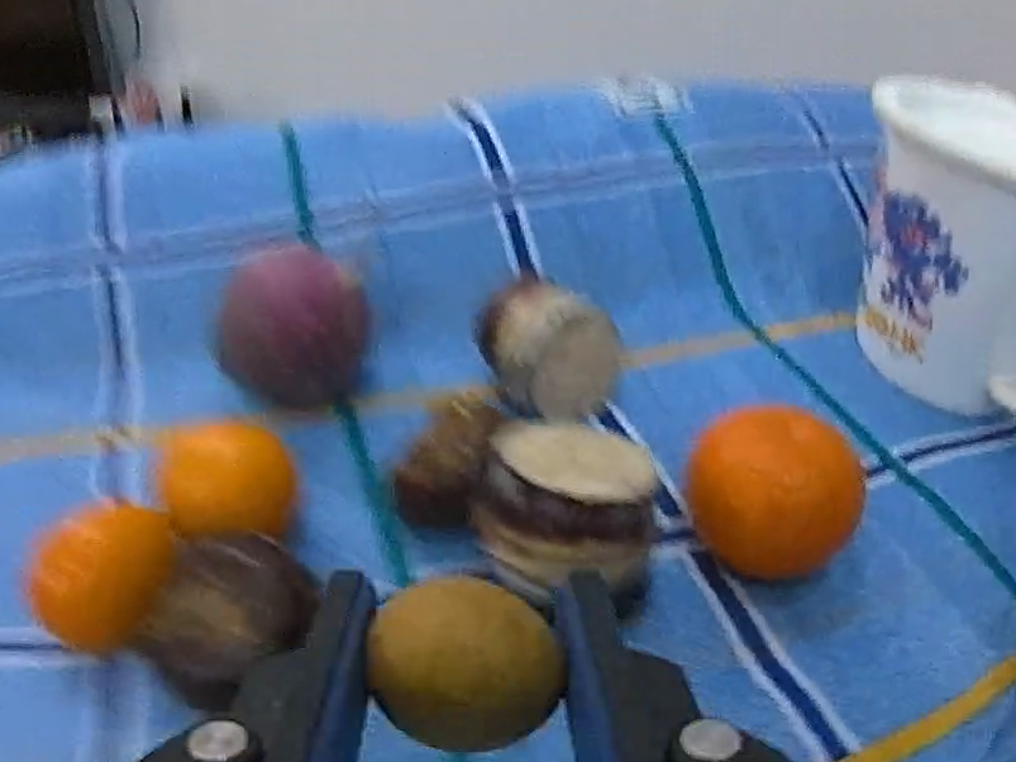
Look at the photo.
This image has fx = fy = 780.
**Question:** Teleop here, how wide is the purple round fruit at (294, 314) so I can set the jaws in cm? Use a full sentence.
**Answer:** A gripper closing on the purple round fruit at (294, 314) needs an opening of about 5 cm.

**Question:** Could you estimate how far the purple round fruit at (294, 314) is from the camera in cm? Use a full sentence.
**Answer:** Relative to the camera, the purple round fruit at (294, 314) sits at a depth of 23 cm.

